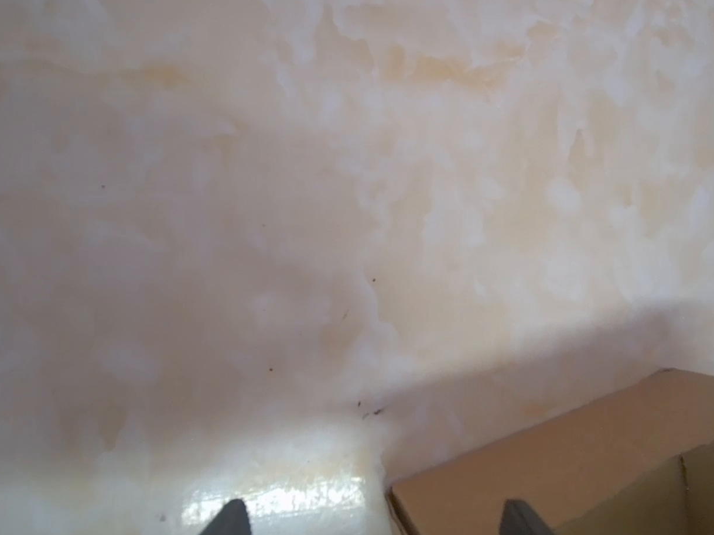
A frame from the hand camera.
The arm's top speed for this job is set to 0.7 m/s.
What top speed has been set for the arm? 0.7 m/s
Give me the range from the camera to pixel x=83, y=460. around 12.4 cm
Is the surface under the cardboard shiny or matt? Shiny, with a bright reflection
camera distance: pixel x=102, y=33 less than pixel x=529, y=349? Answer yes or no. yes
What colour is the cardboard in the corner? Brown
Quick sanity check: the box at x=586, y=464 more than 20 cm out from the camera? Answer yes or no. no
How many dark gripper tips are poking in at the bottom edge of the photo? There are two dark gripper tips.
